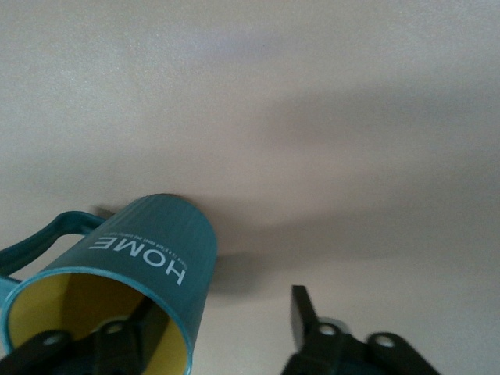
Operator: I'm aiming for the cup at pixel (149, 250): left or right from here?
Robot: left
